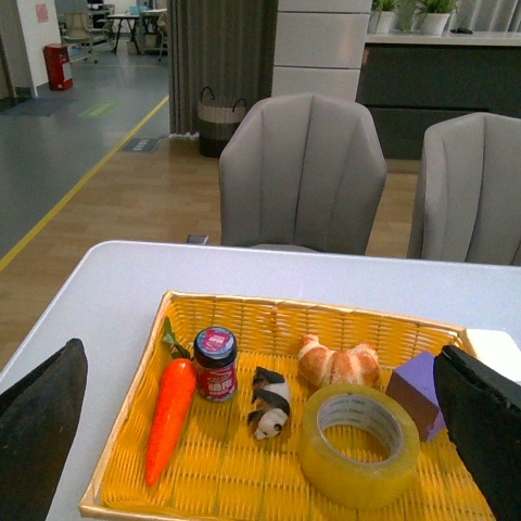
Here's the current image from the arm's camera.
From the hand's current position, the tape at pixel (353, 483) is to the right.
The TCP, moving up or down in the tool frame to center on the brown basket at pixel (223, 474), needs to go 31.9 cm down.
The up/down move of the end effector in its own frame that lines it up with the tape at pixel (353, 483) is 28.4 cm down.
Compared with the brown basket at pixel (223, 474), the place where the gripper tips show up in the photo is higher.
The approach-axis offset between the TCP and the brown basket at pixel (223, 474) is 18.6 cm.
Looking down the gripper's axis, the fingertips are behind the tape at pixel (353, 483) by 15.4 cm.
